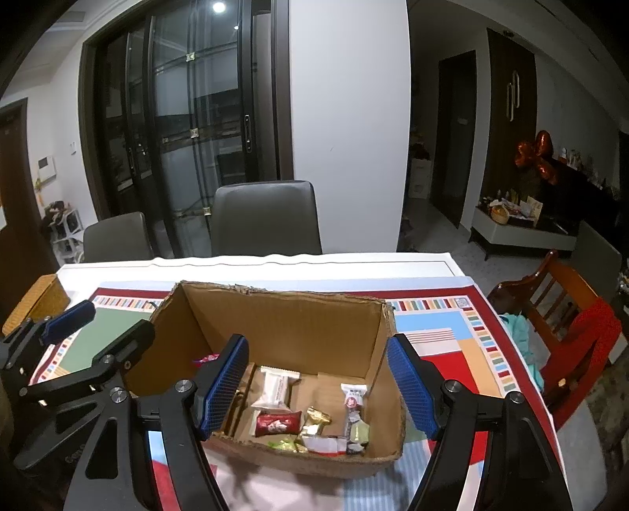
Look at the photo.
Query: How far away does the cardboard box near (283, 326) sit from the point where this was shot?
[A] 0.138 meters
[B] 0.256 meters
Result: B
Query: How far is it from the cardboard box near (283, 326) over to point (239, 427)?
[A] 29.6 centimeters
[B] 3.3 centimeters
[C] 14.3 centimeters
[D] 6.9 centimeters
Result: C
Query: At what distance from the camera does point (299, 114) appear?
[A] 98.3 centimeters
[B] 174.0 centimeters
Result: A
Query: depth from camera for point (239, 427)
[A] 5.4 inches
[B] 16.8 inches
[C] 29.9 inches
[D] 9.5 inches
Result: D
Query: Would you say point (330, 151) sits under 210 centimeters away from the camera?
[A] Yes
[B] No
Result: A
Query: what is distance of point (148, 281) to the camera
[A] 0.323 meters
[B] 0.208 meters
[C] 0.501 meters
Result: C
